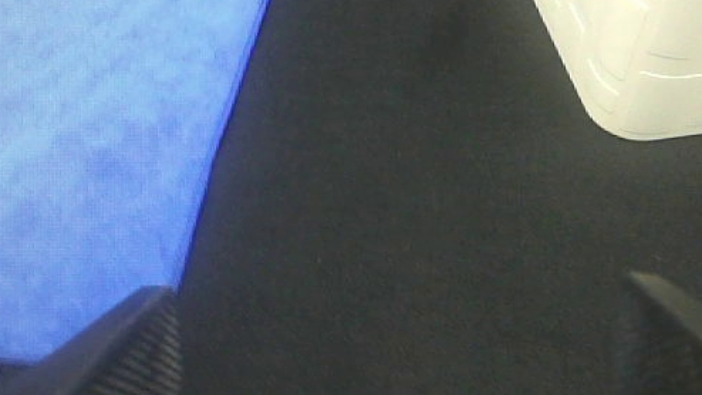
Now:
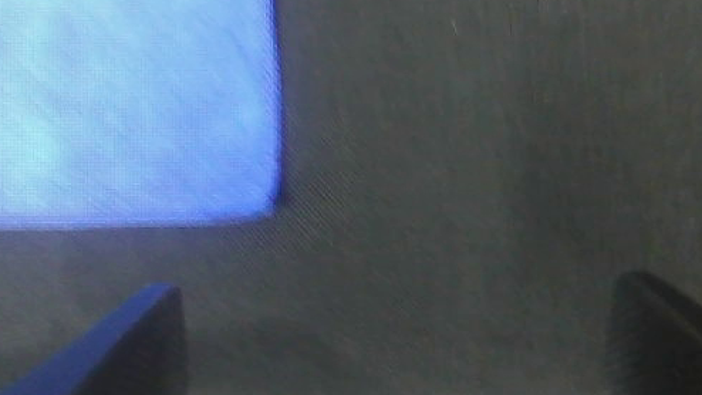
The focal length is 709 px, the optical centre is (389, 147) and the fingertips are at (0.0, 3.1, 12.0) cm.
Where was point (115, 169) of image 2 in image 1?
[21, 317]
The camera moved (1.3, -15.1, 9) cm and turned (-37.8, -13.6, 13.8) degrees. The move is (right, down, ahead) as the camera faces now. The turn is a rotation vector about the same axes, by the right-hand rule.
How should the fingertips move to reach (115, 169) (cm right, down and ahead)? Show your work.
In image 1: (21, 317)
Lens distortion: small
With the camera's turn undone = (21, 317) rotated by (37.8, 13.6, -13.8) degrees = (201, -102)
Parallax in y = -102 - 169 = -271 px
Pixels from centre = -102 - 147 = -249 px
Depth = (focal length · move down - pixels from centre · move ahead) / parallax = (709 · (-15.1) - (-249) · 9) / (-271) = (-10705.9 - (-2241)) / (-271) = -8464.9 / (-271) = 31.2 cm
Right of the camera = (x - centre x) · depth / focal length = (115 - 389) · 31.2 / 709 = -12.1 cm
Down from the camera = (y - centre y) · depth / focal length = (169 - 147) · 31.2 / 709 = 1.0 cm
Offset = (right, down, depth) - fingertips = (-12.1, 1.0, 31.2) - (0.0, 3.1, 12.0) = (-12.1, -2.1, 19.2) cm
Would closing now pinch that exact spot? no
